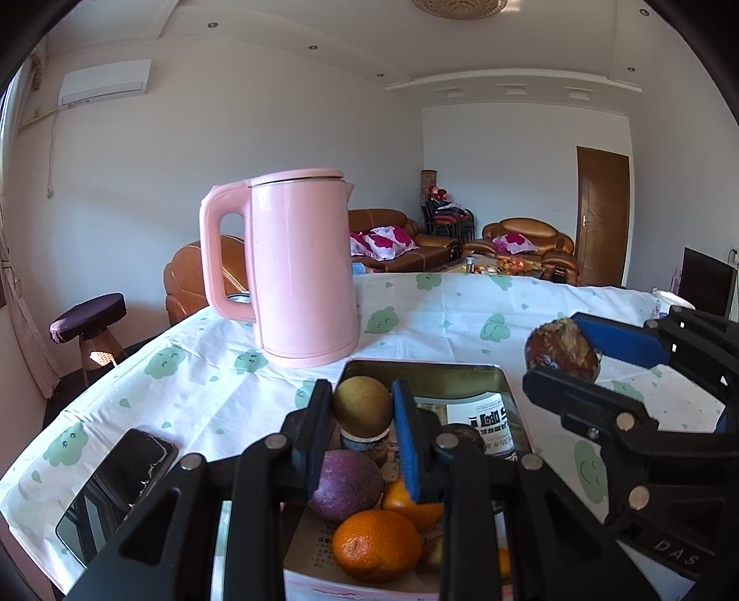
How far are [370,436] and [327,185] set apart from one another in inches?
10.34

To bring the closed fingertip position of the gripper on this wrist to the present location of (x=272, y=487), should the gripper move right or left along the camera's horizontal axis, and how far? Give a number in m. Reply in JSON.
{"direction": "left", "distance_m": 0.023}

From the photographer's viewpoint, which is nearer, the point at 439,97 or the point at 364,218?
the point at 364,218

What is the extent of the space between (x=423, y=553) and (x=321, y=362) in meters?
0.251

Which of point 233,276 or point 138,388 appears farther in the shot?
point 233,276

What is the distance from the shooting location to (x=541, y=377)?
0.090m

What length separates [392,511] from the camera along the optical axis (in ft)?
0.443

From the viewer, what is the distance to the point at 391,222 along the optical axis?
133.59 inches

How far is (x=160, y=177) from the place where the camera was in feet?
5.213

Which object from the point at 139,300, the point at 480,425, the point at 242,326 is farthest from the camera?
the point at 139,300

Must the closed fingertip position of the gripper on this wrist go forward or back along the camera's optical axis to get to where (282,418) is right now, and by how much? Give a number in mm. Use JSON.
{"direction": "forward", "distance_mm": 119}

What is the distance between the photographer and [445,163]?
4069mm

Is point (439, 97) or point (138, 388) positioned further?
point (439, 97)

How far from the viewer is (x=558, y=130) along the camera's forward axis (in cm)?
271.5

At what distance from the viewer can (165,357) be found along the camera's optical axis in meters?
0.297

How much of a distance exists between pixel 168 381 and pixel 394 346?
0.292 metres

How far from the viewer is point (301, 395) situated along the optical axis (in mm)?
282

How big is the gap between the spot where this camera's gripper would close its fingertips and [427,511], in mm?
86

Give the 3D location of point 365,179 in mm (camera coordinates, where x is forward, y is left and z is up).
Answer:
(3338, -45, 1763)

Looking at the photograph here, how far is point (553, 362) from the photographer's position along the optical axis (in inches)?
3.67

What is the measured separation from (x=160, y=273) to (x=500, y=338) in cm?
231.8

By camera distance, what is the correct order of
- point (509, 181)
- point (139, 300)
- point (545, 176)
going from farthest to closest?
point (509, 181), point (545, 176), point (139, 300)

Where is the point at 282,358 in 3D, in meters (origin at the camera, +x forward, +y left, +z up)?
(0.335, 0.097, -0.051)

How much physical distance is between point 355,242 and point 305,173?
2.275m

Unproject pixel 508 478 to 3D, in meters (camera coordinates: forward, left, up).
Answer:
(0.063, -0.042, -0.046)

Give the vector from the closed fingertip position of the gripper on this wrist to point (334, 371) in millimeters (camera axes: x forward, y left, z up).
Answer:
(197, 32, -30)

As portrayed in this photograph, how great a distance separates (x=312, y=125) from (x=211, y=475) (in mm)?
3299
